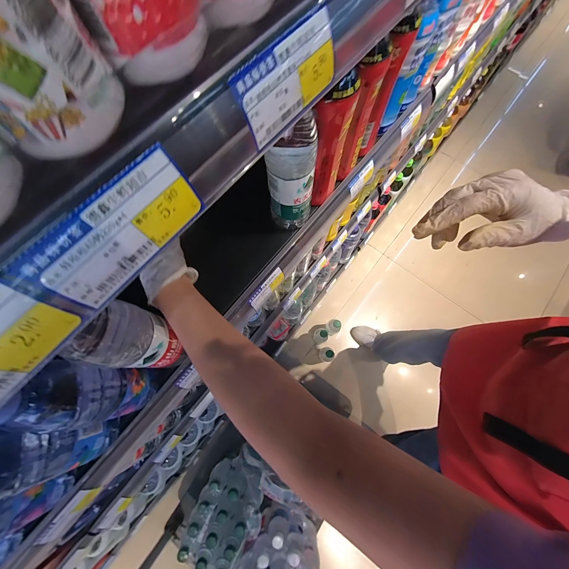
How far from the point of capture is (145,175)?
116mm

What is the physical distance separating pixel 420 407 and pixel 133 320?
1207 mm

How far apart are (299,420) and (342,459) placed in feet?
0.143

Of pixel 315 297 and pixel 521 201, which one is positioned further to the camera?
pixel 315 297

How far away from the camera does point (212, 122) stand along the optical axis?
5.52 inches

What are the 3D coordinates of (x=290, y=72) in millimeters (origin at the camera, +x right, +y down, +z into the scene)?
(4, -121, 144)

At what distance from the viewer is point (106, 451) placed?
33.4 cm

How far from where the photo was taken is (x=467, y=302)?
3.898 feet

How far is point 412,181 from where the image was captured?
128.9 centimetres

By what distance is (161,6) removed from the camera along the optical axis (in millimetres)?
93

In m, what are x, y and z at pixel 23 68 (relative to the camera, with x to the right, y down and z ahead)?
(-0.077, -0.064, 0.074)

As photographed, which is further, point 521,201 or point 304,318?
point 304,318

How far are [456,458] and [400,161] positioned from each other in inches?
32.60

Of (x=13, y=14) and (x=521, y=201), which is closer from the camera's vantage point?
(x=13, y=14)

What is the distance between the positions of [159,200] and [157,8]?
0.070 metres

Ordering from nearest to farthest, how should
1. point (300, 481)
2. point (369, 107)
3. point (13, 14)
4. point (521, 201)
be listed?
point (13, 14), point (300, 481), point (521, 201), point (369, 107)

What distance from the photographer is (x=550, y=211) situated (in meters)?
0.241

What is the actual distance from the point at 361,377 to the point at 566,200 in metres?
1.057

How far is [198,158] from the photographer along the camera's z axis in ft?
0.477

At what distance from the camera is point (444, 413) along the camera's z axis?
1.968 feet

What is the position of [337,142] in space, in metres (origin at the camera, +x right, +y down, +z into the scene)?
(0.068, -0.183, 0.326)

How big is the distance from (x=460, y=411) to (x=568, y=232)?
0.439 meters

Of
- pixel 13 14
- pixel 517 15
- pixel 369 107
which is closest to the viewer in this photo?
pixel 13 14
